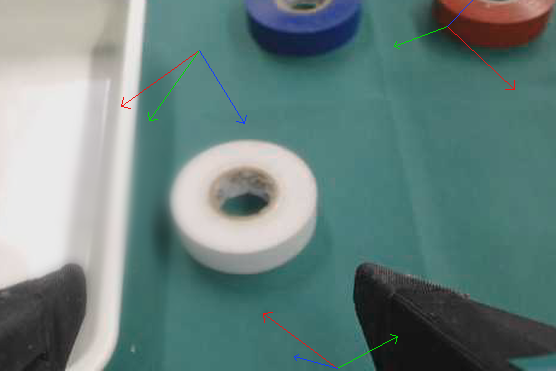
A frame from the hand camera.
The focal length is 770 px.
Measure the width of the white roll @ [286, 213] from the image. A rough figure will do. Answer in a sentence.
I'd say 0.07 metres.

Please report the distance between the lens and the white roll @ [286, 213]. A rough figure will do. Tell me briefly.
Close to 0.39 metres.

